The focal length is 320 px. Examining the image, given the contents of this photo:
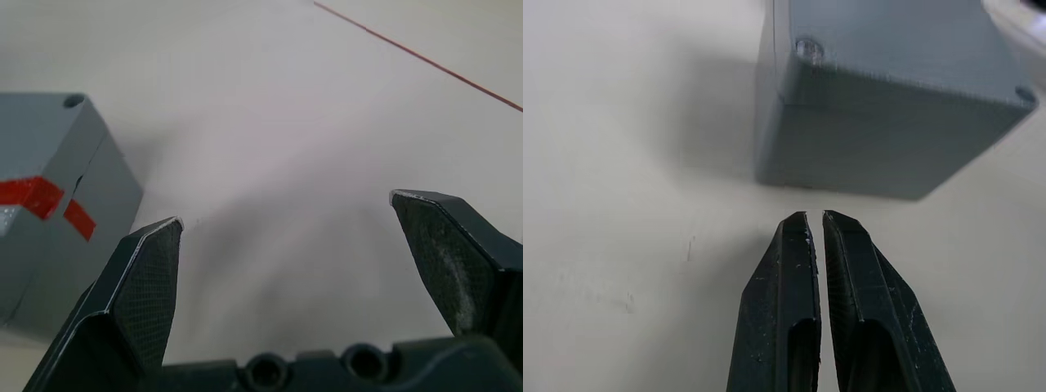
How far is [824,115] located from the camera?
0.314ft

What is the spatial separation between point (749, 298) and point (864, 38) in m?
0.076

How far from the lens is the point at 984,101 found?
9.2 cm

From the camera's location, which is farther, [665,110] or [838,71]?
[665,110]

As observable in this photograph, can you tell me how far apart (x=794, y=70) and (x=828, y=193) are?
6.1 centimetres

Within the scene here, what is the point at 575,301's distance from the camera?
0.099m

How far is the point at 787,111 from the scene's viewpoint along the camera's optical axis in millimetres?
95

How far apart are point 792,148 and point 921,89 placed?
0.140 ft

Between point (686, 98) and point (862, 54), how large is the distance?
8.9 centimetres

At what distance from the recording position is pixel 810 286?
0.210 ft

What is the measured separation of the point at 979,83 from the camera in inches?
3.70

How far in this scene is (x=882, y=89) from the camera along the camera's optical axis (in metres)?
0.088

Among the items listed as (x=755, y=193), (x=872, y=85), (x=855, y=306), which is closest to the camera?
(x=855, y=306)

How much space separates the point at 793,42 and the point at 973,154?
75 millimetres

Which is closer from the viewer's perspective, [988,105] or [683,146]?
[988,105]

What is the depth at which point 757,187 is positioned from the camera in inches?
5.12

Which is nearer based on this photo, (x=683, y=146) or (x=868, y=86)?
(x=868, y=86)

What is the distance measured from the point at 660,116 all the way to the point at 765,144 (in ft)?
0.185

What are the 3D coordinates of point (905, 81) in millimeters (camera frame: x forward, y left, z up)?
(86, -32, 31)

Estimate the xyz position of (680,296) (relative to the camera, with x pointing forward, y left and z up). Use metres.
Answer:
(0.104, 0.034, -0.032)

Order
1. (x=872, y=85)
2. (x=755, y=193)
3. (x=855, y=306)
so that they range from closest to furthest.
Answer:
(x=855, y=306)
(x=872, y=85)
(x=755, y=193)

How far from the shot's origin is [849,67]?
0.272 ft

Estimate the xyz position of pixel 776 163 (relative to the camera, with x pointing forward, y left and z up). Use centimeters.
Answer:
(11.6, 0.3, 1.2)
